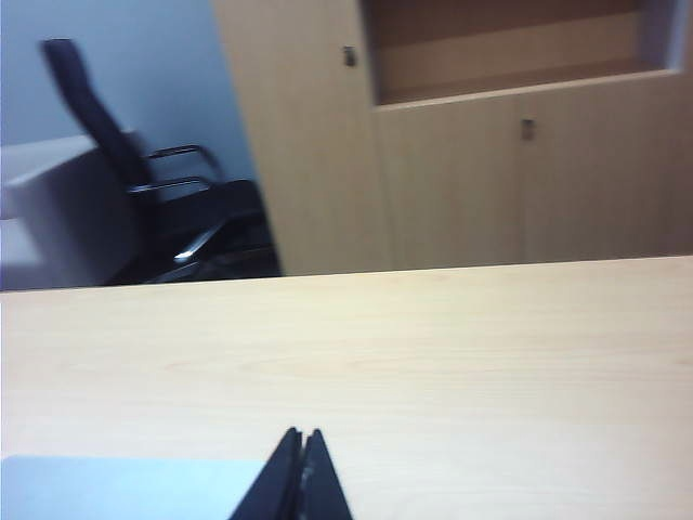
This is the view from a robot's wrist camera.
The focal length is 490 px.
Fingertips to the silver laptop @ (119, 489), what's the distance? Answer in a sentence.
The silver laptop @ (119, 489) sits 432 millimeters from the gripper's fingertips.
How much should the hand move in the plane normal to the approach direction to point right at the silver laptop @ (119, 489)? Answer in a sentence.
To line the gripper up with the silver laptop @ (119, 489) in its own frame, it should move 203 millimeters left and 324 millimeters down.
